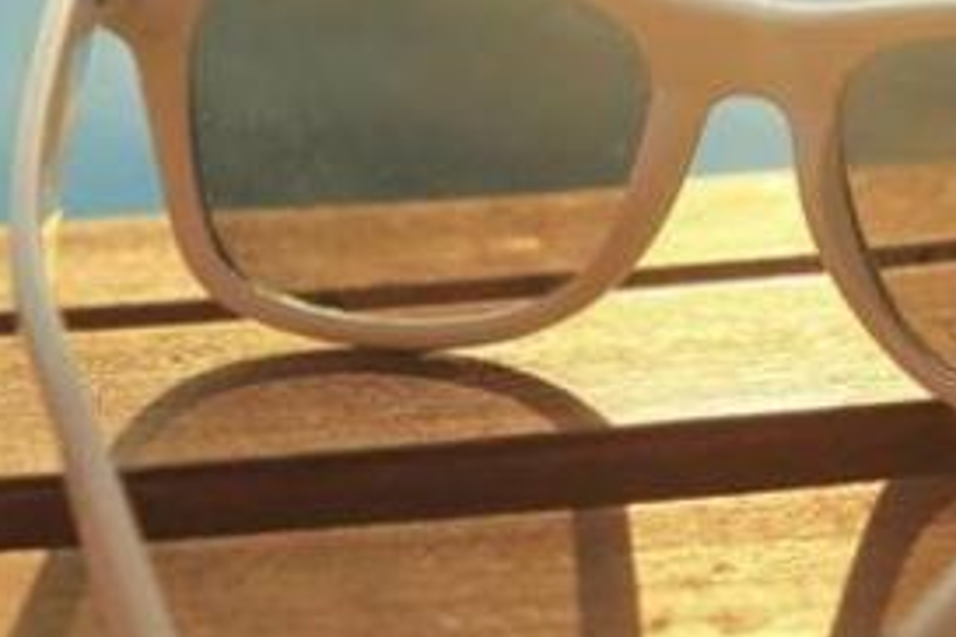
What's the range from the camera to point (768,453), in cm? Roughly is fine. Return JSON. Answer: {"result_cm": 53}
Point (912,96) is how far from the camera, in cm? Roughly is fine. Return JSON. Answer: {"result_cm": 56}
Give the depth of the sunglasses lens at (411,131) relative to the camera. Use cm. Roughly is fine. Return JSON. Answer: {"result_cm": 58}
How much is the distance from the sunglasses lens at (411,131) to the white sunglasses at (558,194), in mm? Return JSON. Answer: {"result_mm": 24}
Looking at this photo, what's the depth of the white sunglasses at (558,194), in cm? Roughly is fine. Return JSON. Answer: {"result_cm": 57}
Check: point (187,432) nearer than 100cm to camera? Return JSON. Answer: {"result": true}
